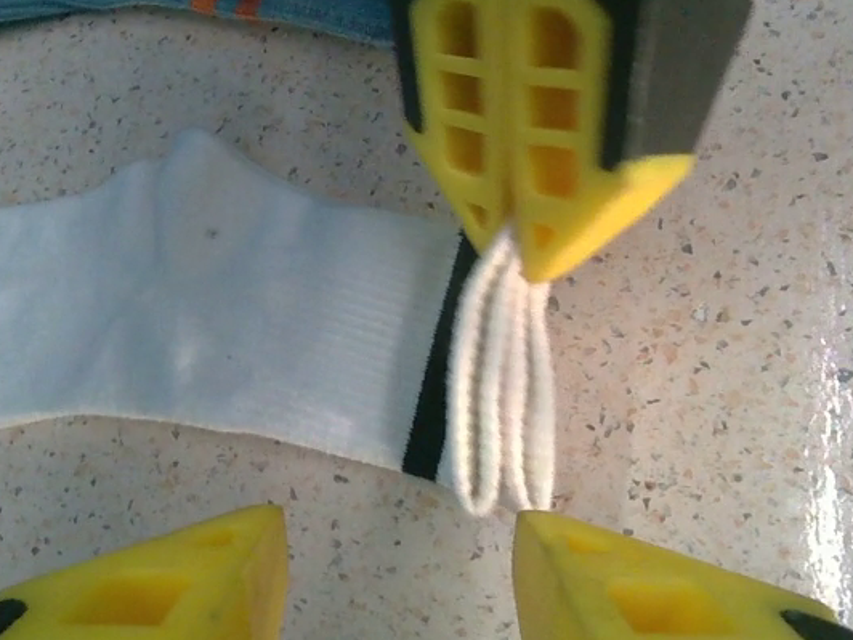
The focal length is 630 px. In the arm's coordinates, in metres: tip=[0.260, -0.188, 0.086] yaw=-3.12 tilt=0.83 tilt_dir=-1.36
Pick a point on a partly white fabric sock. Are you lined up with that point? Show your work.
Partly white fabric sock: at (194, 292)
Going straight down, the gripper lands at: (459, 539)
Error right in the picture ≈ -0.082 m
Error up in the picture ≈ 0.075 m
Picture right, in the arm's axes = (cos(yaw), sin(yaw)) = (cos(-3.12), sin(-3.12)) = (-1.000, -0.022)
Picture up, in the arm's axes = (-sin(yaw), cos(yaw)) = (0.022, -1.000)
Move = error right * picture right + error up * picture up = -0.082 * (-1.000, -0.022) + 0.075 * (0.022, -1.000) = (0.084, -0.073) m
New position = tip + move = (0.260, -0.188) + (0.084, -0.073) = (0.344, -0.261) m
Distance to move = sqrt(0.084^2 + (-0.073)^2) = 0.111 m
Lined up (within 0.02 m)? 0.111 >= 0.02, so no
